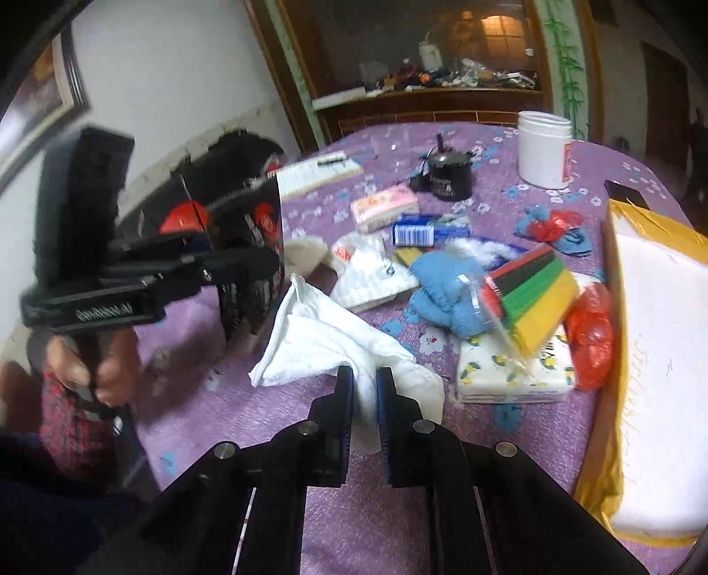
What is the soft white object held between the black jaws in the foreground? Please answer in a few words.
A white cloth
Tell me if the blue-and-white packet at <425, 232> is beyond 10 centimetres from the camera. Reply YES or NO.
YES
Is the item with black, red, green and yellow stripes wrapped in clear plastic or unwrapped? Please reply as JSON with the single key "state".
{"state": "wrapped"}
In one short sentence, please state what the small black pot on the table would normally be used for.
A pot is normally used for cooking food.
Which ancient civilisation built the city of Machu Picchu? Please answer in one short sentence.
Machu Picchu was built by the Inca civilisation.
